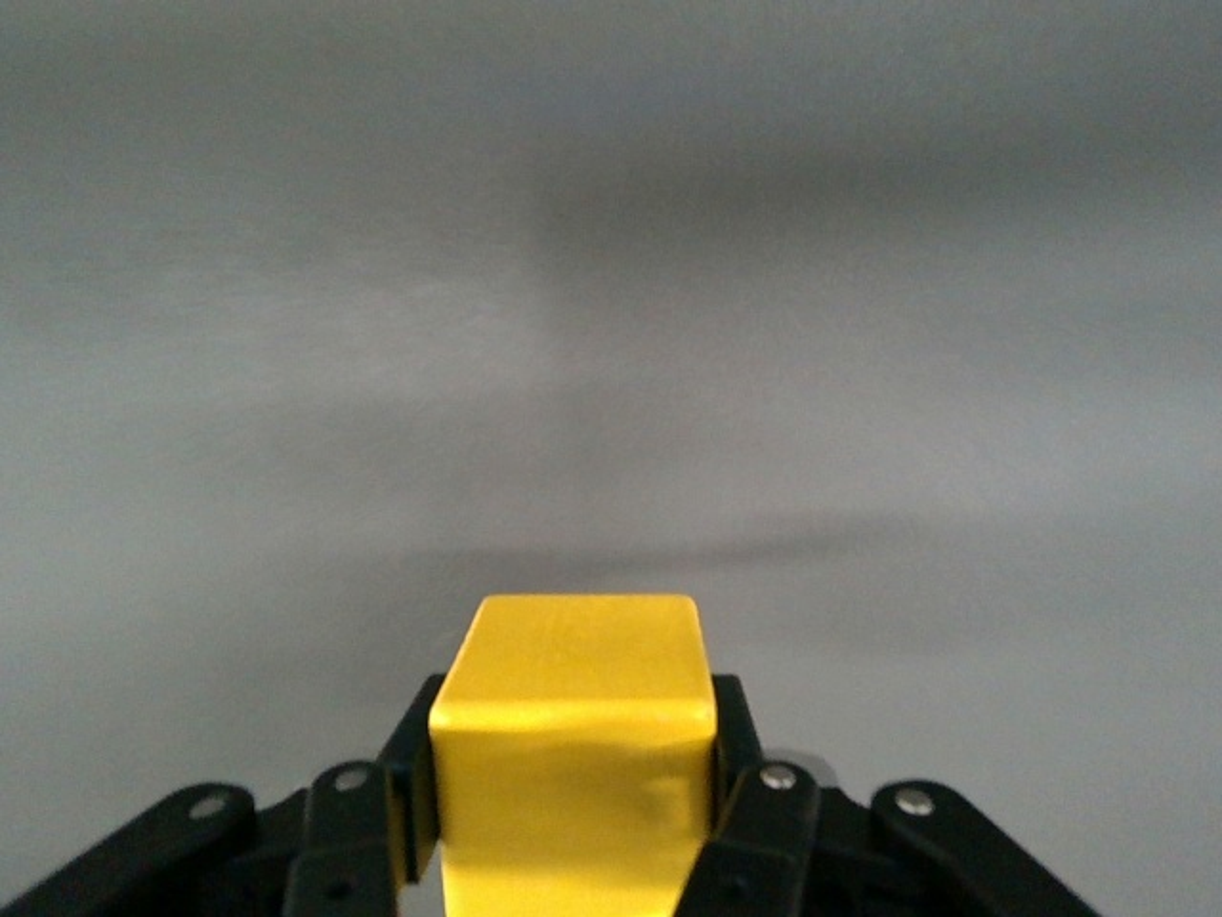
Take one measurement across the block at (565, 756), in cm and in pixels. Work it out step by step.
Actual size ≈ 4.7 cm
Edge pixels: (434, 756), (711, 756)
Apparent size = 711 − 434 = 277 px
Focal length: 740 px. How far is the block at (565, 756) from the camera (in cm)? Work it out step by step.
Depth = focal length × actual size ÷ apparent size = 740 × 4.7 ÷ 277 = 12.6 cm
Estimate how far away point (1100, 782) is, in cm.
29.4
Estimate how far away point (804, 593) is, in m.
0.279
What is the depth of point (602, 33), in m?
0.237
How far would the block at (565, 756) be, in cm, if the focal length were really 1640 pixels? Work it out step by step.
Depth = focal length × actual size ÷ apparent size = 1640 × 4.7 ÷ 277 = 27.8 cm
